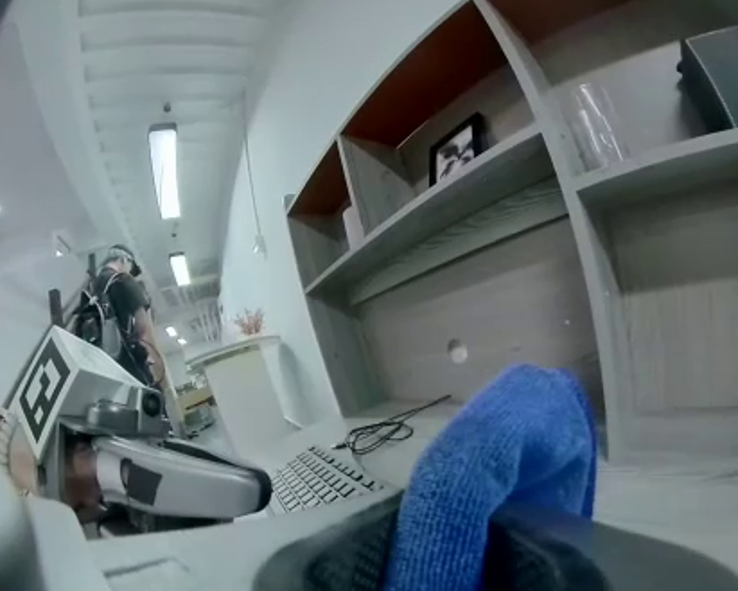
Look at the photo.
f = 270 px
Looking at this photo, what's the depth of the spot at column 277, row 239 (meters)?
1.461 m
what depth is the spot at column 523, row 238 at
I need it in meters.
0.361 m
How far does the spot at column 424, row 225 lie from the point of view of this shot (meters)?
0.424 m
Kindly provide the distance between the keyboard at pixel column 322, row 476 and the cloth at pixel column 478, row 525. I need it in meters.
0.340 m
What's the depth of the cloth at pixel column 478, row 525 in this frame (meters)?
0.054 m
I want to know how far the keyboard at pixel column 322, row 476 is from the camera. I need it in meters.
0.324 m
